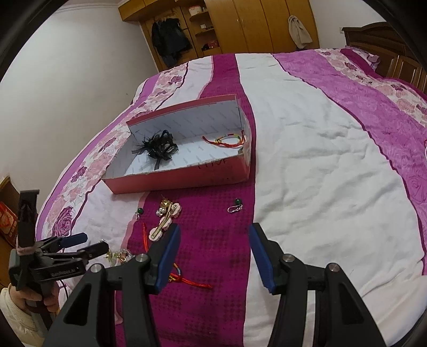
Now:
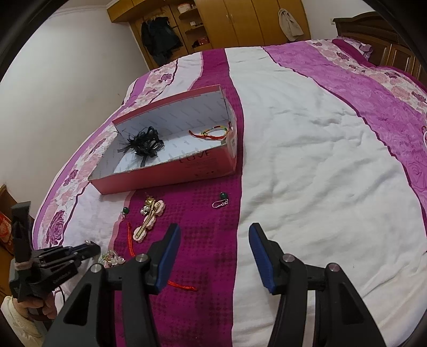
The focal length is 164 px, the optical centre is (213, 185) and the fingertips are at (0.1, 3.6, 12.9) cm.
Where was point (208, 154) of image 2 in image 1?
[225, 162]
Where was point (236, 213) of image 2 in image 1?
[250, 218]
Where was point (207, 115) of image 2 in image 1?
[221, 122]
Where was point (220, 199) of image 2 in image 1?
[235, 205]
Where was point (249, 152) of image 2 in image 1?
[261, 161]
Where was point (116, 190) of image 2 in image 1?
[129, 190]
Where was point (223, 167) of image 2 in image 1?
[238, 174]
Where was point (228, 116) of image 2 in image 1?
[241, 124]
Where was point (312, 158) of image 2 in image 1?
[320, 169]
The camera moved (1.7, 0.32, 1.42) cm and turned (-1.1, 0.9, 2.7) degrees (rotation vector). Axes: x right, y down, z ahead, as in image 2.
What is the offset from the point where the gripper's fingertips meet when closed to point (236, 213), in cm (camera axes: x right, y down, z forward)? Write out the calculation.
Same point in image 1: (250, 218)
Lens distortion: small
Corrected for the turn = (250, 218) rotated by (1.1, -0.9, -2.7) degrees = (249, 213)
Shift in x = 249 - 236 = 13 px
Pixels from centre = 249 - 213 = 36 px
Depth = (focal length * move right - pixels from centre * move ahead) / shift = (164 * 1.7 - 36 * 1.42) / 13 = (278.8 - 51.12) / 13 = 227.68 / 13 = 17.5 cm
Right of the camera = (x - centre x) * depth / focal length = (236 - 213) * 17.5 / 164 = 2.5 cm
Down from the camera = (y - centre y) * depth / focal length = (213 - 185) * 17.5 / 164 = 3.0 cm
From the fingertips = (right, down, depth) - fingertips = (2.5, 3.0, 17.5) - (0.1, 3.6, 12.9) = (2.4, -0.6, 4.6) cm
Would closing now pinch that exact spot? no
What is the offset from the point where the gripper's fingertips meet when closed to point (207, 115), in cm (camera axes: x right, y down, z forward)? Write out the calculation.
Same point in image 1: (221, 122)
Lens distortion: small
Corrected for the turn = (221, 122) rotated by (1.1, -0.9, -2.7) degrees = (215, 118)
Shift in x = 215 - 207 = 8 px, too small to triangulate
Estimated depth: about 31.3 cm
Right of the camera: about -1.2 cm
Down from the camera: about -14.3 cm
From the fingertips = (right, down, depth) - fingertips = (-1.2, -14.3, 31.3) - (0.1, 3.6, 12.9) = (-1.3, -17.9, 18.4) cm
Would closing now pinch that exact spot? no
